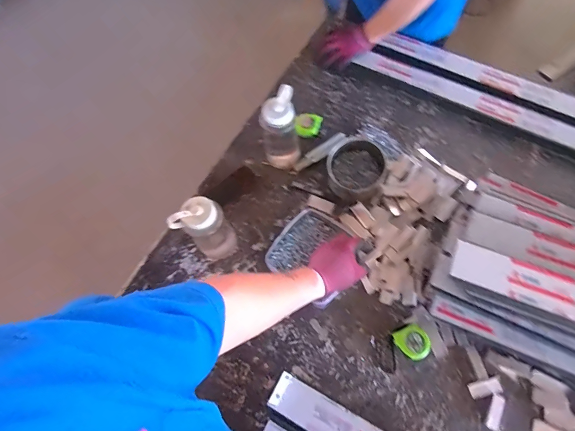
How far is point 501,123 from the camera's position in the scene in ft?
3.264

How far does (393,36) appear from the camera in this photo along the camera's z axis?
3.507 ft

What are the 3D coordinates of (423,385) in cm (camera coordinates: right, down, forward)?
(28.3, 35.1, 74.0)

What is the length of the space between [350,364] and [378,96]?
775 millimetres

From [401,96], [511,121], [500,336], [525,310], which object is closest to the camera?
[525,310]

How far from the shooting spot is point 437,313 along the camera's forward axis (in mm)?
719

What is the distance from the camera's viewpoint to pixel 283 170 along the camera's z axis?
3.311 ft

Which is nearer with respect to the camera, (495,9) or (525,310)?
(525,310)

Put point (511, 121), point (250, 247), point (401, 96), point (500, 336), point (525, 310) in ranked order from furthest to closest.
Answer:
point (401, 96) → point (511, 121) → point (250, 247) → point (500, 336) → point (525, 310)

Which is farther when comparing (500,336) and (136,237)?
(136,237)

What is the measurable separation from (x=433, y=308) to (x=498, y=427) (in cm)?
26.4

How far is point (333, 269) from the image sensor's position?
0.648 m

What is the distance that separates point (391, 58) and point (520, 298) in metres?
0.801

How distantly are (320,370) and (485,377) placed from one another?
340 millimetres

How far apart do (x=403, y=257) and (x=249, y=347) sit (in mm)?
404

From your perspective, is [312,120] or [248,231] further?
[312,120]

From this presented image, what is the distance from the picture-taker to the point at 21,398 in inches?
8.38

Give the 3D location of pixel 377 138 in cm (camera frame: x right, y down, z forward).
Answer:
(25.8, -22.2, 102.6)

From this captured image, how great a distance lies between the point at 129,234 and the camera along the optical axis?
2.233 m

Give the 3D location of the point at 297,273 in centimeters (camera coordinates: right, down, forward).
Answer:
(1.7, 9.3, 58.5)

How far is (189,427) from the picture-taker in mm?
341

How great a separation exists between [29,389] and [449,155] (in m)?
1.015

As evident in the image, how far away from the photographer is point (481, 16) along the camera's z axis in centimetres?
220.2
